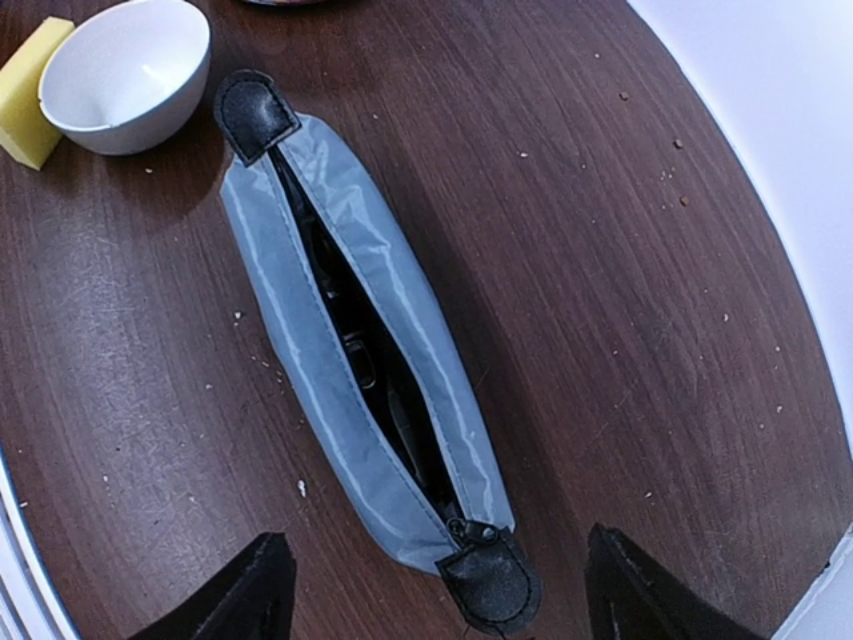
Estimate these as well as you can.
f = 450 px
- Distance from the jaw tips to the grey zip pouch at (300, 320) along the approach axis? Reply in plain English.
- 9.2cm or so.
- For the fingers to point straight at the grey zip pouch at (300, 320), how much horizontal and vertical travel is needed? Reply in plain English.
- Slide 5.3cm to the left and 1.8cm up.
